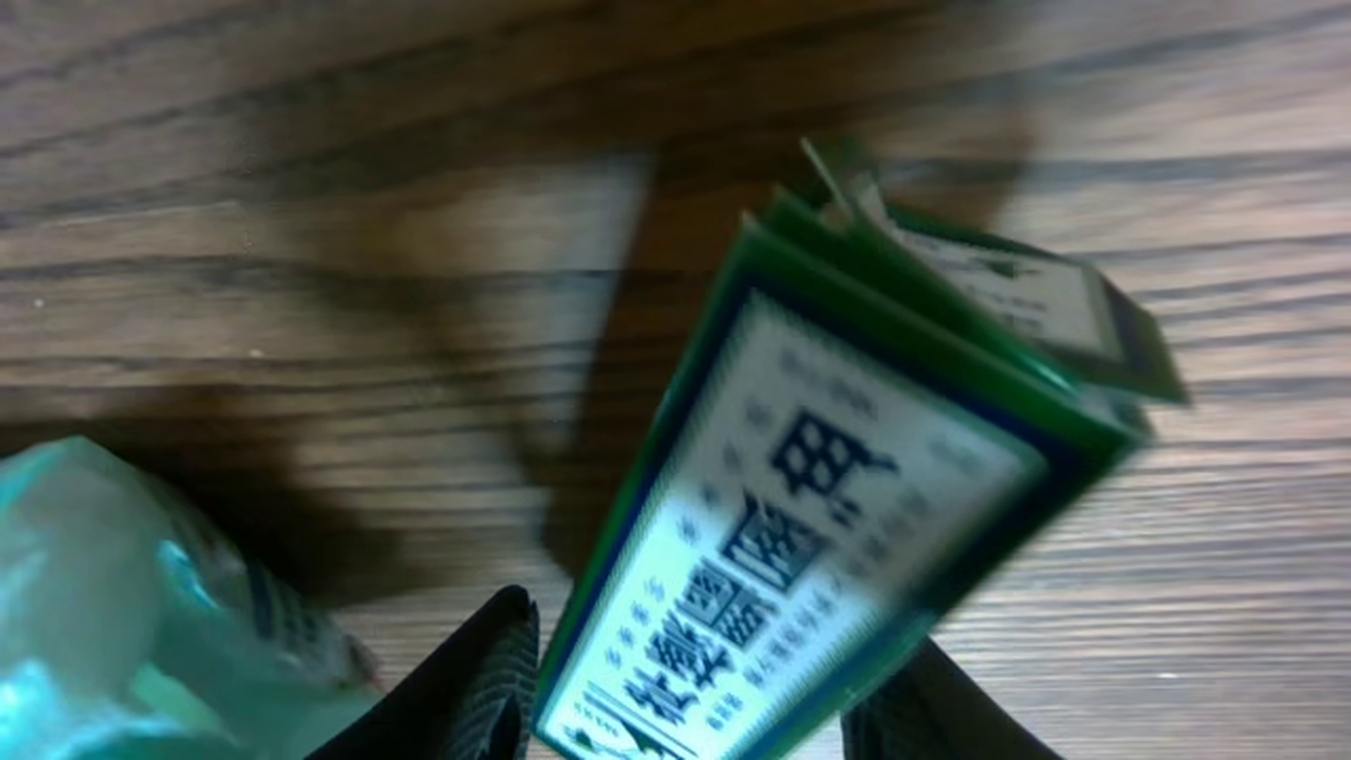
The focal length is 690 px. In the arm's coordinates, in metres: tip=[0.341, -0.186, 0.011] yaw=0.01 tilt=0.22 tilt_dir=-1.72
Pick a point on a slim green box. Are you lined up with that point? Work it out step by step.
Slim green box: pixel (898, 412)
Going straight down, the gripper lands at: (670, 624)
Offset right in the image ~ 0.018 m
Offset up in the image ~ 0.052 m
Image right, in the arm's axes = (cos(yaw), sin(yaw)) = (cos(0.01), sin(0.01)) = (1.000, 0.010)
Image up, in the arm's axes = (-sin(yaw), cos(yaw)) = (-0.010, 1.000)
Move = offset right * image right + offset up * image up = 0.018 * (1.000, 0.010) + 0.052 * (-0.010, 1.000) = (0.017, 0.052) m
Goal = tip + move = (0.341, -0.186) + (0.017, 0.052) = (0.358, -0.134) m
Distance to move = sqrt(0.017**2 + 0.052**2) = 0.055 m
Lined up (within 0.02 m)? 0.055 >= 0.02, so no
